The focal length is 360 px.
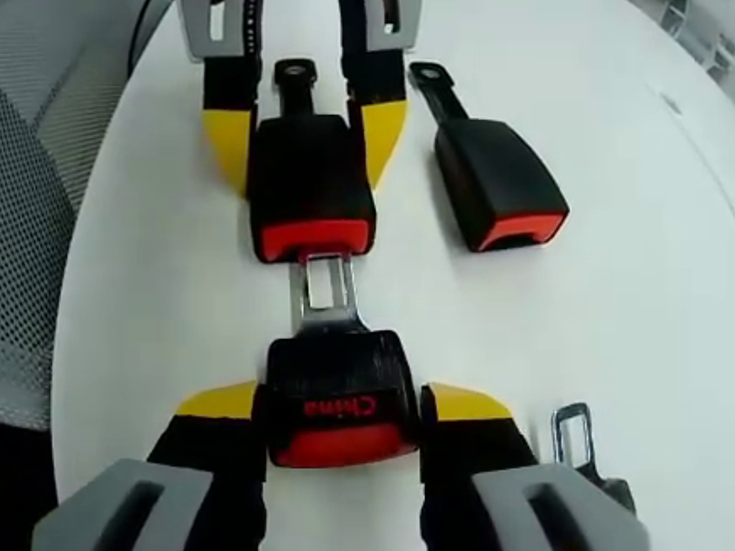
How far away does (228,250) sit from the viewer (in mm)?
150

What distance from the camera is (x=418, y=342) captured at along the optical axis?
144mm

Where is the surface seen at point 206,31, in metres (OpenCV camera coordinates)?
(-0.058, -0.090, 0.100)

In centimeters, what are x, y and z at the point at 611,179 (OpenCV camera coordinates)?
(18.1, -6.4, 21.3)

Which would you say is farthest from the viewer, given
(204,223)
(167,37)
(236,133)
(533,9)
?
(533,9)

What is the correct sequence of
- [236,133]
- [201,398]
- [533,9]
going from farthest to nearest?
1. [533,9]
2. [236,133]
3. [201,398]

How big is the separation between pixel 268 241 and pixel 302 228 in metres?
0.01

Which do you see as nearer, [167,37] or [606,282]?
[606,282]

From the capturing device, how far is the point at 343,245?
0.14m

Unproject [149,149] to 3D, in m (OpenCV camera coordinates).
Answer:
(-0.125, -0.072, 0.170)

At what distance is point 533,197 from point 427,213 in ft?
0.17

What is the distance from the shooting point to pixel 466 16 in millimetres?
291

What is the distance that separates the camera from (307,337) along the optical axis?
0.13m

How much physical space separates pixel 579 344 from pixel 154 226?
21.4 cm

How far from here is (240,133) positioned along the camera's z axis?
0.430 ft

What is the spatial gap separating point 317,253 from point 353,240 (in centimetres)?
1.5

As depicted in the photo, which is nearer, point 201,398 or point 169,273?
point 201,398

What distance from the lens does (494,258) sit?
0.549ft

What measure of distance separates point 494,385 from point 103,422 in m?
0.16

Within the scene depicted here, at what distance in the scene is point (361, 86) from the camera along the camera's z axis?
0.14m

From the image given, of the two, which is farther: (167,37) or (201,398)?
(167,37)

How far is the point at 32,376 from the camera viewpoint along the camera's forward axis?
107 mm

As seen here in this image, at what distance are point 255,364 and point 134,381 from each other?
5.2 centimetres
